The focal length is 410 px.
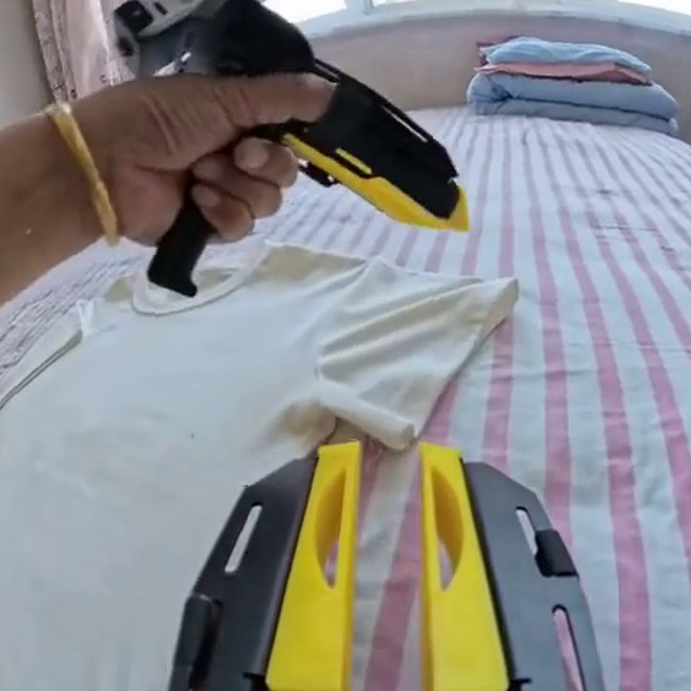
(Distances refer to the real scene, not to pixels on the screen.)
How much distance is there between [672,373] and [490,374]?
15.8 cm

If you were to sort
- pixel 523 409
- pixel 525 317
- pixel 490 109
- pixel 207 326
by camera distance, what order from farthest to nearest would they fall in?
pixel 490 109, pixel 207 326, pixel 525 317, pixel 523 409

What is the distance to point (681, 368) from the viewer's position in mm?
268

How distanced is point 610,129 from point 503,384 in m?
1.218

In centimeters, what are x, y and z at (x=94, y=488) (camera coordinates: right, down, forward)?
(-23.6, 11.7, 32.2)

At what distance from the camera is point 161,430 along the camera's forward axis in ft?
1.177

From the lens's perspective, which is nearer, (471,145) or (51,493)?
(51,493)

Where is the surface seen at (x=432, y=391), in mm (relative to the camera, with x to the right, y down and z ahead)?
(66, 34, 305)

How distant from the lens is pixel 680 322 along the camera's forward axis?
31.5 cm

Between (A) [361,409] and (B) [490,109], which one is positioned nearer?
(A) [361,409]

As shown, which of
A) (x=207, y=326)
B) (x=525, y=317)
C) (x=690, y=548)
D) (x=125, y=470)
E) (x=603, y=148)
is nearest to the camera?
(x=690, y=548)

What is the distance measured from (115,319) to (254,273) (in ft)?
0.819

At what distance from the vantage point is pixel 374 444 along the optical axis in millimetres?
288

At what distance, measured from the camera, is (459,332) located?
35.7 centimetres

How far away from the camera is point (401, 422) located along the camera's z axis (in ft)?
0.902

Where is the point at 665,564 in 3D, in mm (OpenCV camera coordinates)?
(179, 112, 157)

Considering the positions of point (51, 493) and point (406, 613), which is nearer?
point (406, 613)

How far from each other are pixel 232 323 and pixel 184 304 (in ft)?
0.382

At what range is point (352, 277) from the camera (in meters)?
0.497

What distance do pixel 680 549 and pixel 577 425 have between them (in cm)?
11.4

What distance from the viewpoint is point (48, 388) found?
50.6 centimetres

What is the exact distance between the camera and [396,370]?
336mm

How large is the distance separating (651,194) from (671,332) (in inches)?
18.27
